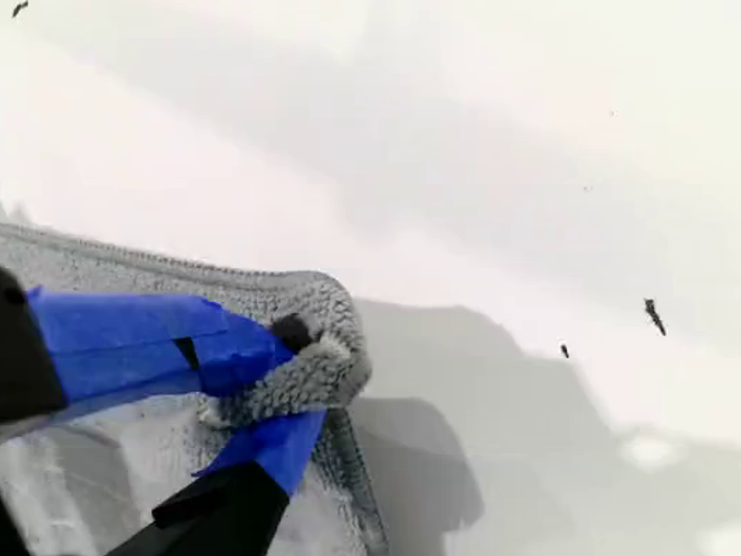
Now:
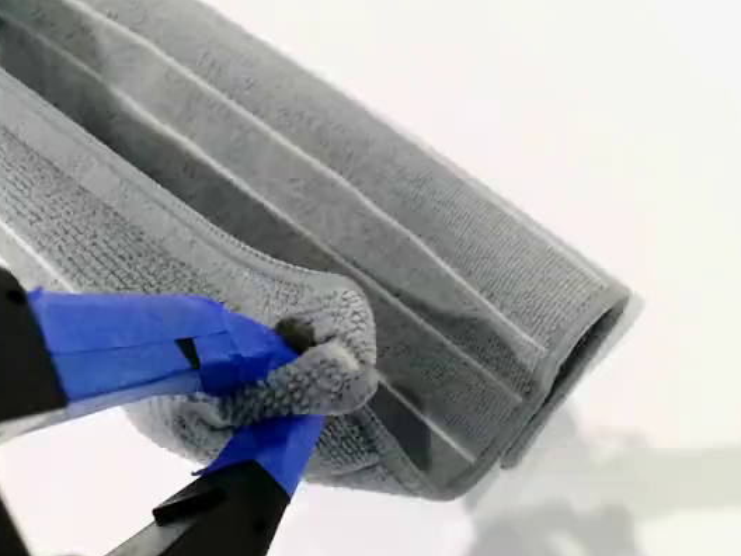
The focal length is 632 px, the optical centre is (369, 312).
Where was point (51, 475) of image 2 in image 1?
out of view
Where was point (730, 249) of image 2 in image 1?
out of view
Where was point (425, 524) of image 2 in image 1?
out of view
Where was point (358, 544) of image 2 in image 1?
out of view
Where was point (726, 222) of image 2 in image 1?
out of view
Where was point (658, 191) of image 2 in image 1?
out of view
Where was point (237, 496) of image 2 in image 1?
on the gripper
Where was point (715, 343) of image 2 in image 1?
out of view
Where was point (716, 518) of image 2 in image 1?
out of view
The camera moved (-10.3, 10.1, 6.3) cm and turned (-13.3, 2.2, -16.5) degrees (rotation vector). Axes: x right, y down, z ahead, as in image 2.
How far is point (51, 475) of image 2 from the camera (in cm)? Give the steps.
Match in image 1: out of view, so can't triangulate
Depth by eye ≈ 35.6 cm
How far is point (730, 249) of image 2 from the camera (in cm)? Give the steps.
Match in image 1: out of view, so can't triangulate
Depth by eye ≈ 16.5 cm
